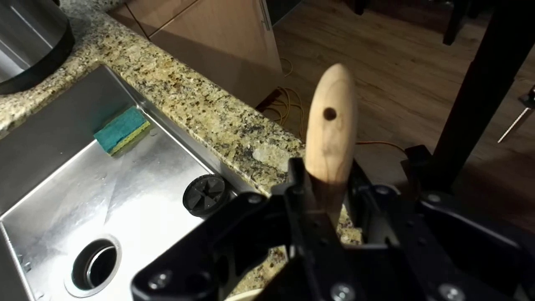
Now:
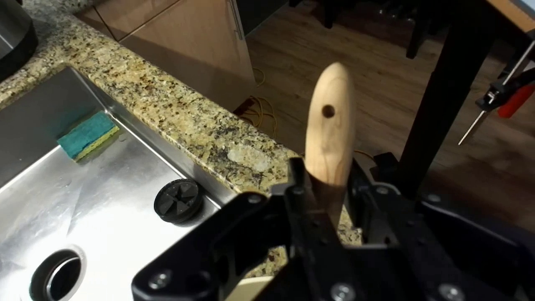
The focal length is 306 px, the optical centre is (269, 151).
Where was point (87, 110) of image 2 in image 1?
[121, 106]
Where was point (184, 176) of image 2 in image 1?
[211, 171]
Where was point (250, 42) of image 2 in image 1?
[277, 32]
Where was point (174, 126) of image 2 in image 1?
[200, 124]
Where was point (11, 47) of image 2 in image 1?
[51, 46]
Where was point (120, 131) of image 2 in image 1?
[151, 125]
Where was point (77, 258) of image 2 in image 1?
[113, 247]
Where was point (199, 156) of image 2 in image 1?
[225, 155]
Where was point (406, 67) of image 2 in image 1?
[443, 54]
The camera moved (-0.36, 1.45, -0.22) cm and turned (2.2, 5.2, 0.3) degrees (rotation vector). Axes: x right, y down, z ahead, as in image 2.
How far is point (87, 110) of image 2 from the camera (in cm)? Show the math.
Same point in image 1: (121, 106)
Lens distortion: small
With the camera's turn undone = (121, 106) rotated by (-2.2, -5.2, -0.3) degrees = (86, 117)
Disparity in y = 117 - 110 = 7 px, too small to triangulate
Estimated depth ~ 68.9 cm
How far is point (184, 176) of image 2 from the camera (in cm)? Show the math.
Same point in image 1: (211, 171)
Lens distortion: small
With the camera's turn undone = (211, 171) rotated by (-2.2, -5.2, -0.3) degrees = (182, 184)
Disparity in y = 184 - 176 = 8 px, too small to triangulate
Estimated depth ~ 58.7 cm
